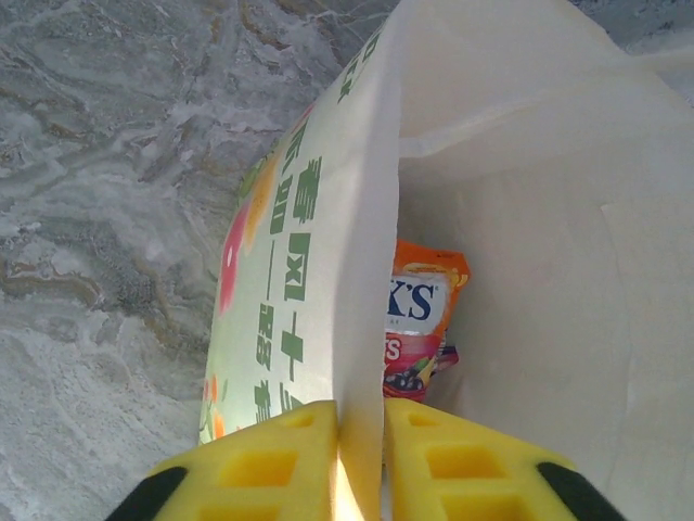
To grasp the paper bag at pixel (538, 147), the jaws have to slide right.
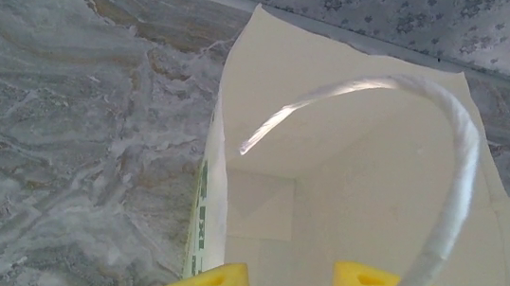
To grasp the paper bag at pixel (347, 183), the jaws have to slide right.
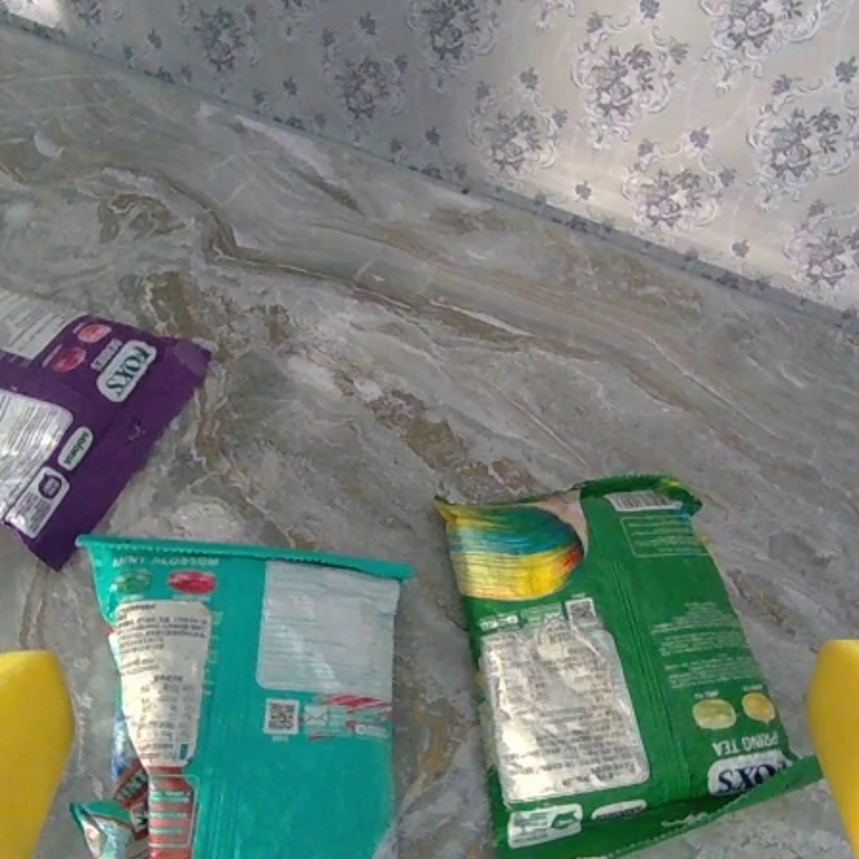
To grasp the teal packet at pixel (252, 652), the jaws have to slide left.
